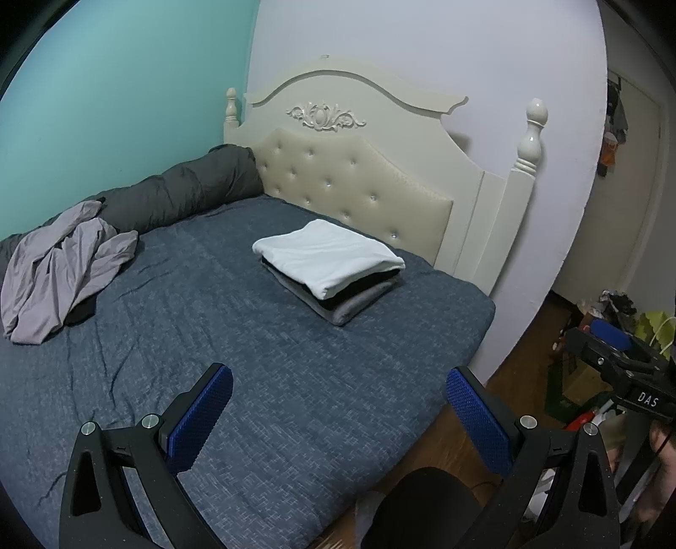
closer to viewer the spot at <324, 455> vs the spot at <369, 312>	the spot at <324, 455>
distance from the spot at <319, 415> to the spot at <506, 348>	29 inches
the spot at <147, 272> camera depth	26 inches
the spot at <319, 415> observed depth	15 inches
